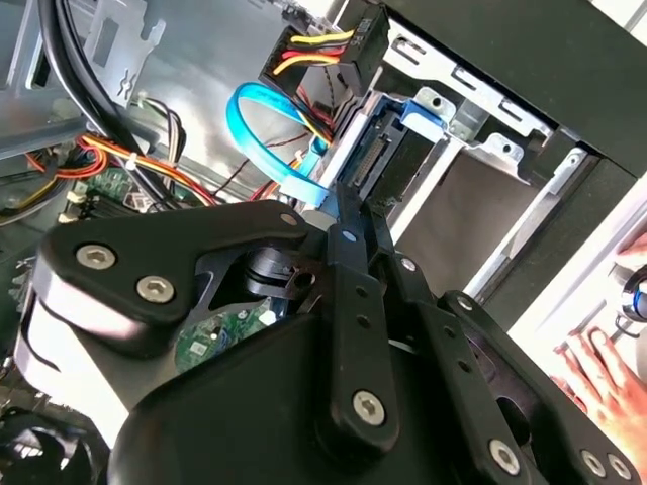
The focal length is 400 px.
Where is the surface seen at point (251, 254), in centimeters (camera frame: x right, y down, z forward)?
(-1.9, 0.4, 10.7)

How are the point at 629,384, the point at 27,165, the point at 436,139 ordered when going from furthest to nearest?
the point at 629,384
the point at 27,165
the point at 436,139

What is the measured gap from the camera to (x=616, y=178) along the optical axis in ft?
0.51

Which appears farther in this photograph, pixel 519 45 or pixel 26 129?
pixel 26 129

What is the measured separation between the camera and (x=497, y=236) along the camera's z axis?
0.649 ft

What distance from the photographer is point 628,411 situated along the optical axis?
0.41m

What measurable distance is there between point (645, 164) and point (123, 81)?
0.27 meters

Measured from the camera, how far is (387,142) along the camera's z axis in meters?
0.17

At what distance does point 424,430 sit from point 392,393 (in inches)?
0.44

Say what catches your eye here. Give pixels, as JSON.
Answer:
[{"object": "blue flat cable", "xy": [237, 122]}]

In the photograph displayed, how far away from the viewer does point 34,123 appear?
0.23 m

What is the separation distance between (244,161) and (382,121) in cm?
17.7

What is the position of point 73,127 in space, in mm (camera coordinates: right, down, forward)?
(-164, -74, 261)

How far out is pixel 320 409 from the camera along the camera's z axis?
64 mm

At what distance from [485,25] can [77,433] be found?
415 millimetres

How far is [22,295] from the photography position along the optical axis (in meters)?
0.31

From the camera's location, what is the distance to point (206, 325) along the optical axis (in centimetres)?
36.0

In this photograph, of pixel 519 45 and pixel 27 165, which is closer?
pixel 519 45
